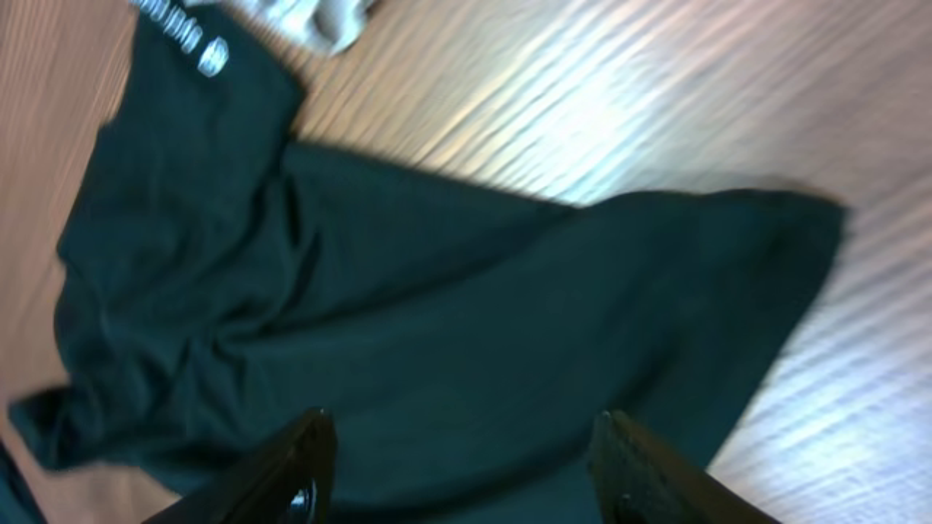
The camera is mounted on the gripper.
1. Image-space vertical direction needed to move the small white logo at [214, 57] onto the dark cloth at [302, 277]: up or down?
Down
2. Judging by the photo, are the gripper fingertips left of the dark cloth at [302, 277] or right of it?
Right
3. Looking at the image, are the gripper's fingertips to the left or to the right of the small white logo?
Right
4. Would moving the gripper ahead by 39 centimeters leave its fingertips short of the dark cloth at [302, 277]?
No
